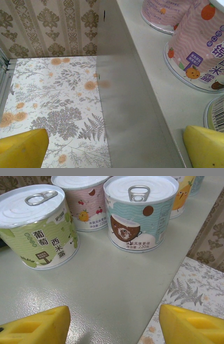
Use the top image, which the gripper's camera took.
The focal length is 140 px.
Query: how about the barcode at (217, 112), up or down from the tool axis in the gripper cam?
Result: up
Query: What's the left-right, up-down, front-back correction to get the jaws on the pale yellow can at (209, 119) (mm)? Number only. Use signs: + is right and down and forward.
Result: 72, -3, 12
Query: How far forward along the gripper's axis does the barcode at (217, 112) sit relative to the gripper's fingertips (mm)? Number only.
Result: 10
Query: If the gripper were to line up with the barcode at (217, 112), would it shift left or right?
Result: right
